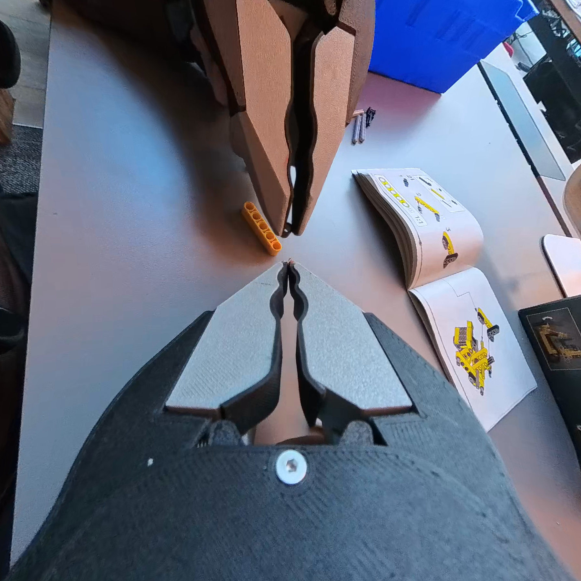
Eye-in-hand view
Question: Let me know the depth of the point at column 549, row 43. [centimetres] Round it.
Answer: 137 centimetres.

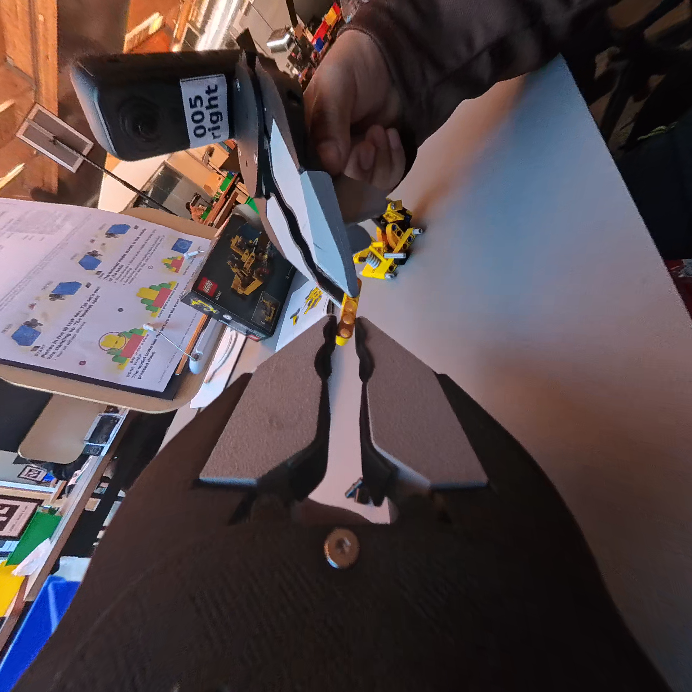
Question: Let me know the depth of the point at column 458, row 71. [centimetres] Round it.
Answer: 20 centimetres.

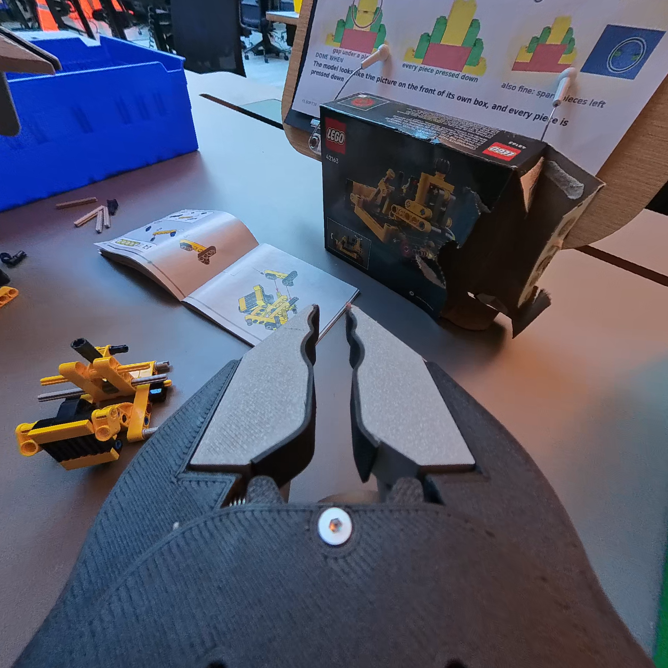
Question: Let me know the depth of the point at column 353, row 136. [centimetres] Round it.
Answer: 19 centimetres.

